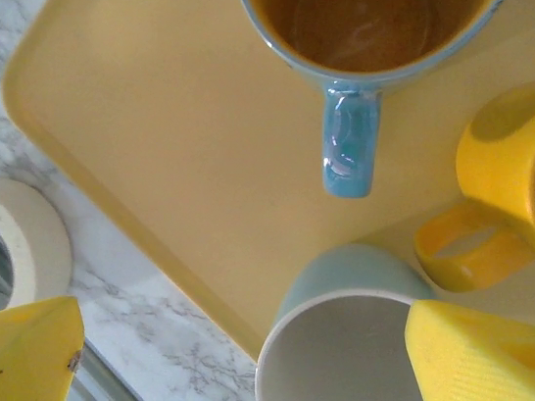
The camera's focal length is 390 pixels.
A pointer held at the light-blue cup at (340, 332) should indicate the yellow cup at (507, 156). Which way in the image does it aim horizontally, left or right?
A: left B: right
B
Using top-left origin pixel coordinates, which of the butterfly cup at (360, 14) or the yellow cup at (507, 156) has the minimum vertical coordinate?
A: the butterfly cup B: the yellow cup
A
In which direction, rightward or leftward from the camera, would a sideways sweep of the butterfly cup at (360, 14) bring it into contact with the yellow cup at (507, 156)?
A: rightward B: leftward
A
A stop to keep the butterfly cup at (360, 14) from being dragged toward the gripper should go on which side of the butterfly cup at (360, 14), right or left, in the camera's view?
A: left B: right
A
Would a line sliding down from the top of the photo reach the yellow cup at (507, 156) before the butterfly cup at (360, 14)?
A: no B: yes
A
